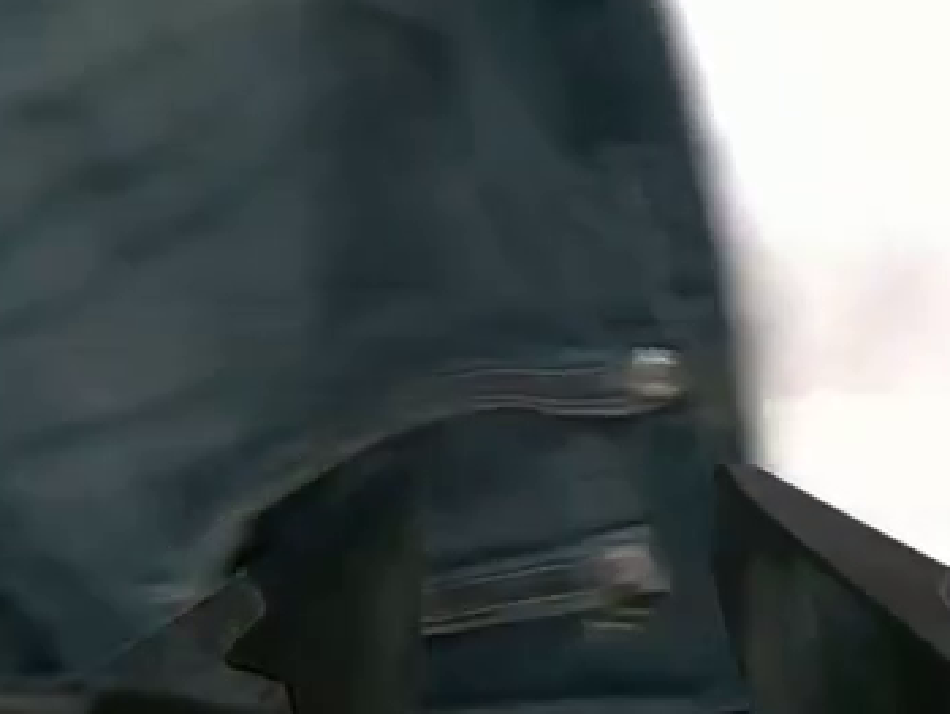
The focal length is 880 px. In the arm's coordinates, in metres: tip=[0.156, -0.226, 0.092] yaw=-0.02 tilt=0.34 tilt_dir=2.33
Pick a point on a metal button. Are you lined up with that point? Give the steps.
Metal button: at (652, 373)
Going straight down, the gripper lands at: (627, 394)
Gap right in the picture ≈ 0.006 m
Gap up in the picture ≈ 0.005 m
Picture right, in the arm's axes = (cos(yaw), sin(yaw)) = (cos(-0.02), sin(-0.02)) = (1.000, -0.020)
Picture up, in the arm's axes = (-sin(yaw), cos(yaw)) = (0.020, 1.000)
Move = gap right × picture right + gap up × picture up = 0.006 × (1.000, -0.020) + 0.005 × (0.020, 1.000) = (0.006, 0.005) m
Target = tip + move = (0.156, -0.226) + (0.006, 0.005) = (0.162, -0.221) m
Distance to move = √(0.006² + 0.005²) = 0.008 m
Lined up (within 0.02 m)? 0.008 < 0.02, so yes
